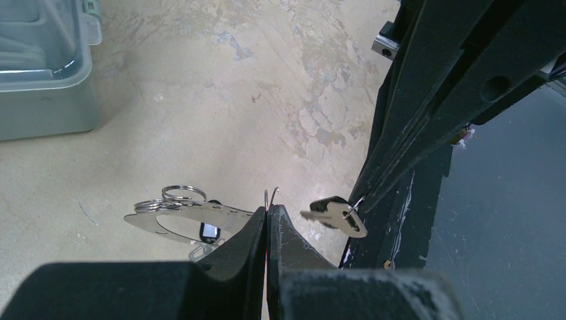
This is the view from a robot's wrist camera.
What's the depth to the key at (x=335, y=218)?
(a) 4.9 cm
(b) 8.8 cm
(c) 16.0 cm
(c) 16.0 cm
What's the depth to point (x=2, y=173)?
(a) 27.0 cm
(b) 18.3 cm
(a) 27.0 cm
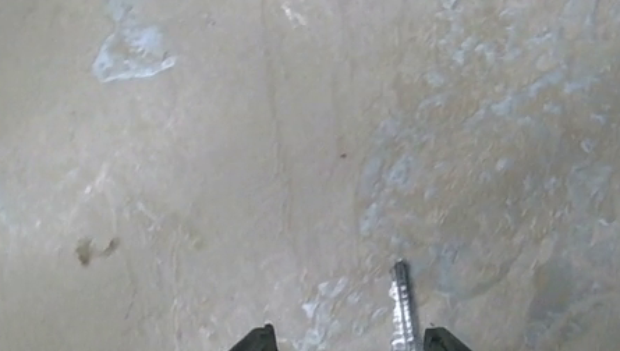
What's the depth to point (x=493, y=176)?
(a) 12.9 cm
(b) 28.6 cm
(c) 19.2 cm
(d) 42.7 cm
(c) 19.2 cm
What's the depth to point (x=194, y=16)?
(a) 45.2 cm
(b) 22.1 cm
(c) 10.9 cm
(b) 22.1 cm
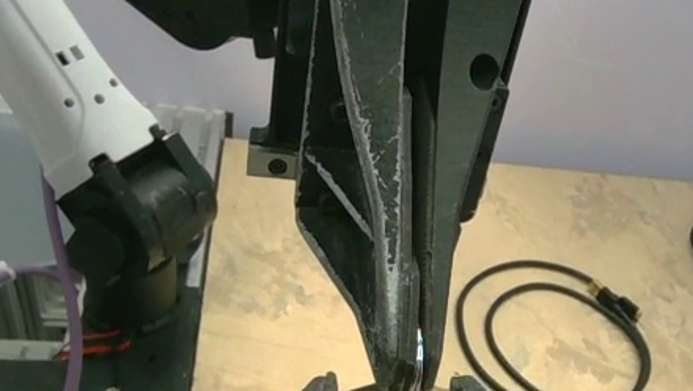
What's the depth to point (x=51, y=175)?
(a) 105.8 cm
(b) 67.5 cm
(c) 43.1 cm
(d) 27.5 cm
(c) 43.1 cm
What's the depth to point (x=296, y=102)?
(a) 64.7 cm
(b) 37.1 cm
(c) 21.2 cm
(c) 21.2 cm
